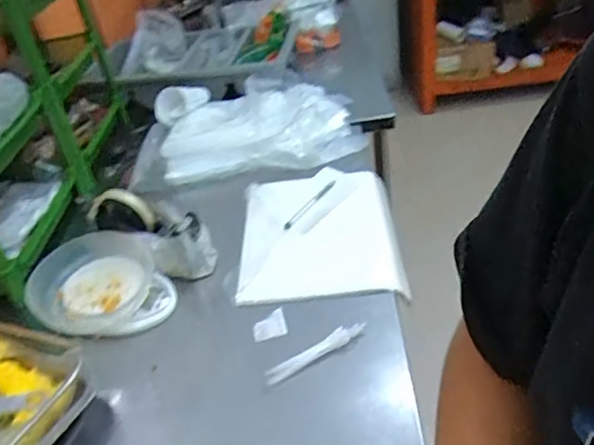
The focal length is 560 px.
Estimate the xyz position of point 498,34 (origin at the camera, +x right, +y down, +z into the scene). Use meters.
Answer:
(0.892, -0.834, 2.489)

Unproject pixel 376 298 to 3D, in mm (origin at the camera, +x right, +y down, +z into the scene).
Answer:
(97, 93, 692)

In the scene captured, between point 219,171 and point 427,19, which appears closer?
point 219,171

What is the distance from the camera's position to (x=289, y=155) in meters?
0.947

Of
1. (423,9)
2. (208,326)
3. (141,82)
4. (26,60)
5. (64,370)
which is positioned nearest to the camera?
(64,370)

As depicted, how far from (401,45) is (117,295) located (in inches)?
73.28

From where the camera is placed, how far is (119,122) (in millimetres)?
1143

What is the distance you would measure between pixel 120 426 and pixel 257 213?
37.7cm

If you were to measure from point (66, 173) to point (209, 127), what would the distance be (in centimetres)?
27.0

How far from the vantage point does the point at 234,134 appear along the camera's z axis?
1.004m

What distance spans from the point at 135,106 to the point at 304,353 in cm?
84.7

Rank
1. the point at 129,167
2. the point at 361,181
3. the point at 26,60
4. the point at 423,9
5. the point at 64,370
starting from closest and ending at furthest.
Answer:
the point at 64,370
the point at 361,181
the point at 26,60
the point at 129,167
the point at 423,9

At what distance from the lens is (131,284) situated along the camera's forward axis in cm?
72.6

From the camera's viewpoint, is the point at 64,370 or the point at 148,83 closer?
the point at 64,370

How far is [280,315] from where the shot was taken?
692 mm

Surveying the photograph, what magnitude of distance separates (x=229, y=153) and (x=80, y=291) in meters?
0.373

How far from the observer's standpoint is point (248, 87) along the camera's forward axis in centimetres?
106.9

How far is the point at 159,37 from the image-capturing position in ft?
4.141

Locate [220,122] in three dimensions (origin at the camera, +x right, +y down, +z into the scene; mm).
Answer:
(-145, -189, 1044)

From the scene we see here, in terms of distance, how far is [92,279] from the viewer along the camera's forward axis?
74.6 centimetres

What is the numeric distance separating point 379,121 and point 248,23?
524 millimetres

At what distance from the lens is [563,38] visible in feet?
8.211

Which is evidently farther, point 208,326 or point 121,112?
point 121,112
